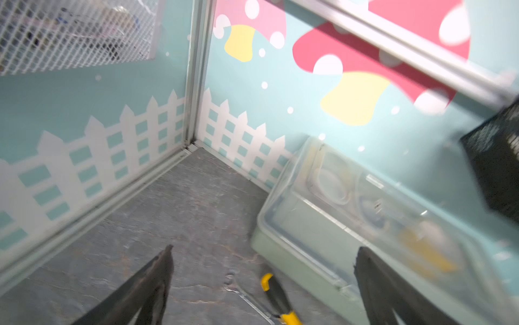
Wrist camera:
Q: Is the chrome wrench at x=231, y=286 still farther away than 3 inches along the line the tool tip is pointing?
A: Yes
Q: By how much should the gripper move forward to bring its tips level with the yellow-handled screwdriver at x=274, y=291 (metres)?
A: 0.134
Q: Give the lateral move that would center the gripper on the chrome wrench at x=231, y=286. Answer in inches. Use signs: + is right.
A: -2.3
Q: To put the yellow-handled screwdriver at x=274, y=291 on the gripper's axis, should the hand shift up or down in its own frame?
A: down
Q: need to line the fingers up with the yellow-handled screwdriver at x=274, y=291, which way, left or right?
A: right
